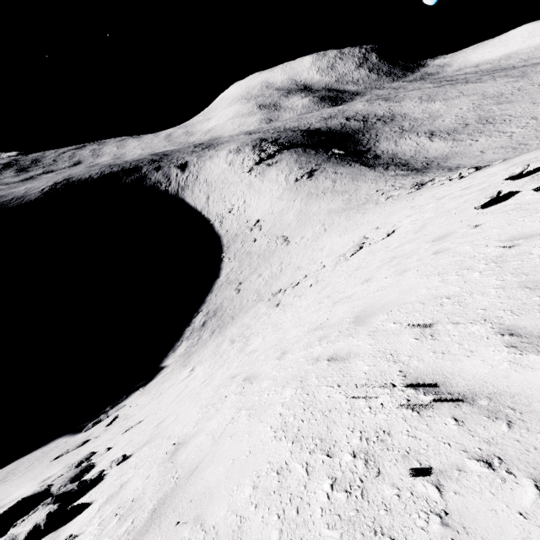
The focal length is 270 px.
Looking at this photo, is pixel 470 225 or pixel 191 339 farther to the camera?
pixel 191 339

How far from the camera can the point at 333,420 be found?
2930 mm

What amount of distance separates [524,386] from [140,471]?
6068 millimetres

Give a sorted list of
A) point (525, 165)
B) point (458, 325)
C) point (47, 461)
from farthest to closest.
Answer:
point (47, 461)
point (525, 165)
point (458, 325)

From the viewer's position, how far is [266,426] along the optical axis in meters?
3.38

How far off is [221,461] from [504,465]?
2.78m

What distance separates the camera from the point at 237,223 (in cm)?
5359

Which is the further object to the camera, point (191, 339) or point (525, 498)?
point (191, 339)

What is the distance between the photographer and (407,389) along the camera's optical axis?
9.34 ft

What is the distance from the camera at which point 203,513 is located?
2592 mm

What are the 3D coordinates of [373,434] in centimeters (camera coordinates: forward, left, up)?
(252, -97, -154)

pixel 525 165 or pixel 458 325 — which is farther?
pixel 525 165

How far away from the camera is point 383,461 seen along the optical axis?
87.9 inches

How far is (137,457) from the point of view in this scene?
638 cm

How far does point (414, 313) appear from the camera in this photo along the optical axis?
13.9 ft

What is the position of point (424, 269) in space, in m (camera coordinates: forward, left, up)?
(5.78, -3.31, 0.01)

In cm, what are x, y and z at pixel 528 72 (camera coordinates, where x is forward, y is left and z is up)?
(7138, -6836, 5208)

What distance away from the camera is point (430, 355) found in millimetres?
3168

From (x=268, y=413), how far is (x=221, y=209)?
188 ft

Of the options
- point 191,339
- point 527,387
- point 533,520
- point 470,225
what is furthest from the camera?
point 191,339

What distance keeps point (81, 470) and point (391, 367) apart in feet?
32.9

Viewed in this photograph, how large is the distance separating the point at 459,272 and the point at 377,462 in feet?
13.0

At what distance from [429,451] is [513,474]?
51cm
